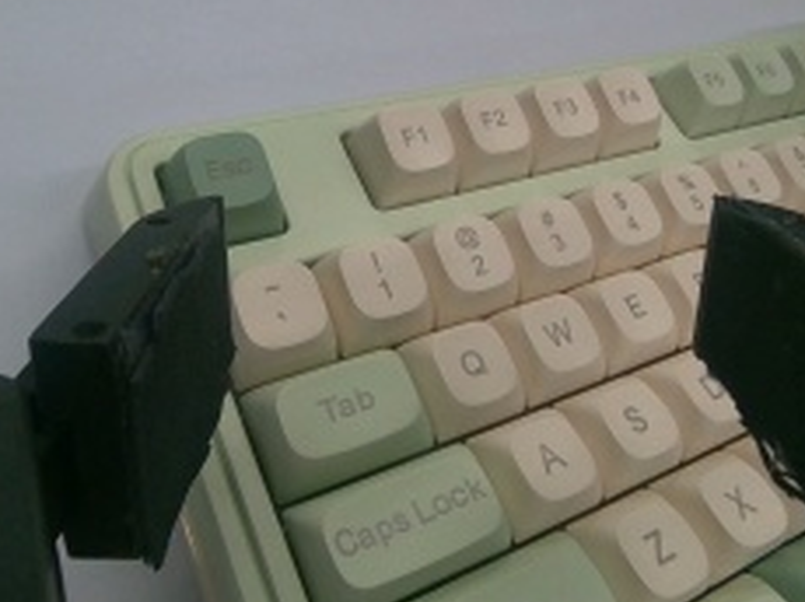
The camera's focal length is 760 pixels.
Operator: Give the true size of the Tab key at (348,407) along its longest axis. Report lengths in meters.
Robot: 0.026
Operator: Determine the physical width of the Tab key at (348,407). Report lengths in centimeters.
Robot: 1.6
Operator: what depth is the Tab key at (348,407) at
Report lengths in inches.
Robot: 4.6
